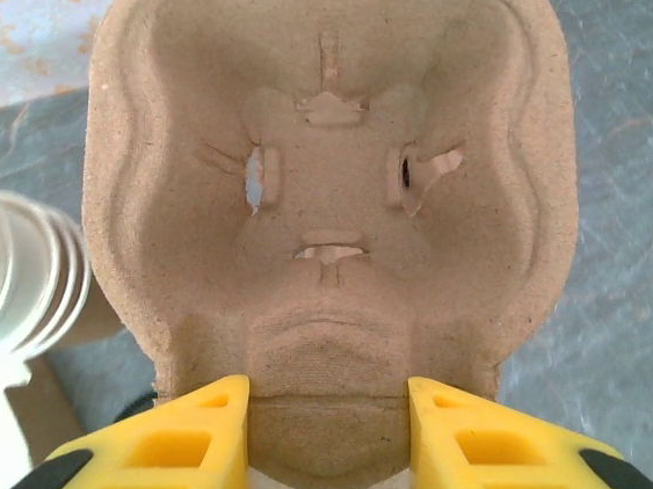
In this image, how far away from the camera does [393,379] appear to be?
0.092m

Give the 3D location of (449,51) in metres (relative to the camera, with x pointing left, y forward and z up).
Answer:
(-0.033, 0.117, 0.051)

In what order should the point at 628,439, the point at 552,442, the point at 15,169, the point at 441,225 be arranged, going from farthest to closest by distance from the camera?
the point at 15,169 > the point at 628,439 > the point at 441,225 > the point at 552,442

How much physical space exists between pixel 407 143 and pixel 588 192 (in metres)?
0.245

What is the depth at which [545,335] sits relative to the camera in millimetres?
305

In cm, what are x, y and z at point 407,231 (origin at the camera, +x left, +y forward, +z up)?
(-2.5, 13.7, 0.4)

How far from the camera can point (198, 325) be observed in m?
0.099

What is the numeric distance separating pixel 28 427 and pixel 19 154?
0.228 meters

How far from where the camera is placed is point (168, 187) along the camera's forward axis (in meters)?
0.101

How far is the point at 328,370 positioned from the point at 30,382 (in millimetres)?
304

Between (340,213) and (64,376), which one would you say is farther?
(64,376)

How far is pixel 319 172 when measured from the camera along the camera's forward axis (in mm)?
140

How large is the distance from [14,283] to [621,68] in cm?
41.8

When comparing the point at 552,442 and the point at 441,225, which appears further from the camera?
the point at 441,225

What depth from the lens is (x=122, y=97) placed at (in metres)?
0.097

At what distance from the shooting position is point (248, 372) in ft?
0.308

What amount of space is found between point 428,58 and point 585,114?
0.892 ft

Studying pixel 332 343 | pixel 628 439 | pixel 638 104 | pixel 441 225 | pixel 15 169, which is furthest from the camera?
pixel 15 169

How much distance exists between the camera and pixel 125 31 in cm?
9.9

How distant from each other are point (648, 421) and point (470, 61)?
0.291 meters

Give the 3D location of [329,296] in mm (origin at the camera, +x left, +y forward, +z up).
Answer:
(-1, 99, -11)

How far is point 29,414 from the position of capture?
0.291m

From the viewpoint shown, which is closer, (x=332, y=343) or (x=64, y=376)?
(x=332, y=343)
